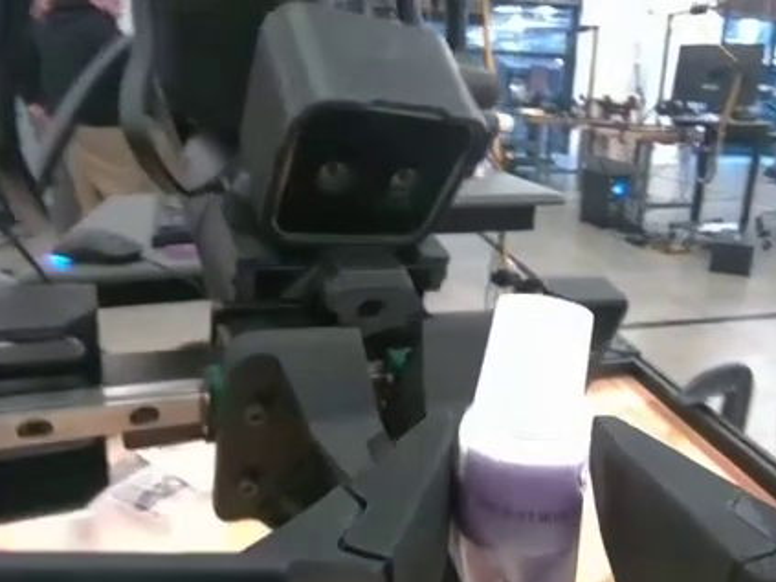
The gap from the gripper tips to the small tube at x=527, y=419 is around 1.9 cm.
